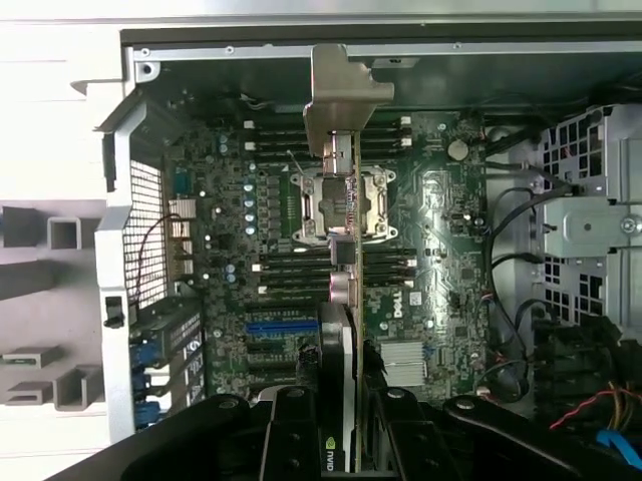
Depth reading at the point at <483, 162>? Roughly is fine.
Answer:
0.39 m
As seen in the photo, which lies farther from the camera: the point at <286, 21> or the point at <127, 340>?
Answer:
the point at <286, 21>
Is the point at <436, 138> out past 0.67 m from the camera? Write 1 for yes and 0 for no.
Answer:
0
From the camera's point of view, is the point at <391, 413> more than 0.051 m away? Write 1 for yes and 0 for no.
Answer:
1
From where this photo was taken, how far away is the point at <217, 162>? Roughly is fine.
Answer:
0.38 m
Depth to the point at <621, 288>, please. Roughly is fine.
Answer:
0.32 m
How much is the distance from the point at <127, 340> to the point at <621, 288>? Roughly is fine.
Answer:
0.37 m
